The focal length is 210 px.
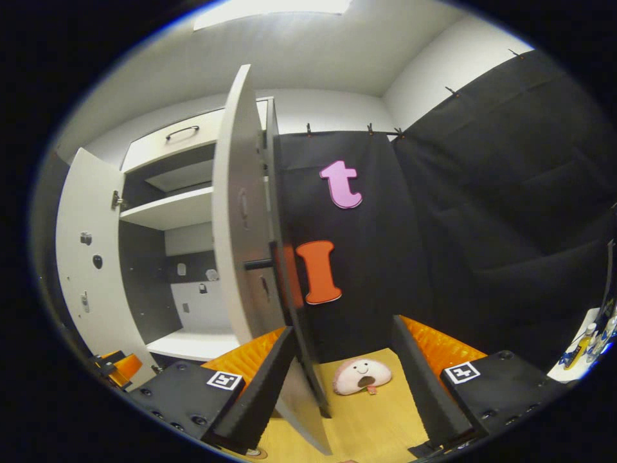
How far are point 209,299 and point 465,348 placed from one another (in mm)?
819

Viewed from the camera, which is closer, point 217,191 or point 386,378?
point 217,191

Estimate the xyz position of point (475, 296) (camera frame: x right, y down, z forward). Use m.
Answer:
(0.698, 0.317, 0.613)

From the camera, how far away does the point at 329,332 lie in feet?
2.945

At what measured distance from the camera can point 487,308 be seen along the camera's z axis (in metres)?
0.538

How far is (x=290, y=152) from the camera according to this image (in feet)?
3.421

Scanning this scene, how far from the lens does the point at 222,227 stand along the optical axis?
0.571 feet

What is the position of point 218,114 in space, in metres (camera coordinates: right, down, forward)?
(-0.286, -0.398, 0.483)

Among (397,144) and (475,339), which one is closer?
(475,339)

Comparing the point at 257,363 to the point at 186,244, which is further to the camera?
the point at 186,244

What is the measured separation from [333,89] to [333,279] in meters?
2.112

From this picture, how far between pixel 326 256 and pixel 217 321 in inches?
23.14

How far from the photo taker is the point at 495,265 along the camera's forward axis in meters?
0.529

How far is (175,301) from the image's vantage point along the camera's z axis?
2.210 feet

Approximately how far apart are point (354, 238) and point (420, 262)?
378 mm

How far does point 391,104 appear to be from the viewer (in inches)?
63.20

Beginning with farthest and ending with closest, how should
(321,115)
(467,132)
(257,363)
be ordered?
(321,115) > (467,132) > (257,363)

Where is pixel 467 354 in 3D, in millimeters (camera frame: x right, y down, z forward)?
(79, 73, 62)

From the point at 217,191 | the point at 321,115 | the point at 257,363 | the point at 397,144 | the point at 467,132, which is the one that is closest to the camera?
the point at 257,363

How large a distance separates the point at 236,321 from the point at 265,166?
402 millimetres

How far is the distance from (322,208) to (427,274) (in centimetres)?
67.1

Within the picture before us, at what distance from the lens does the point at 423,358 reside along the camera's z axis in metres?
0.073

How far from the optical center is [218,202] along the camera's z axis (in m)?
0.178
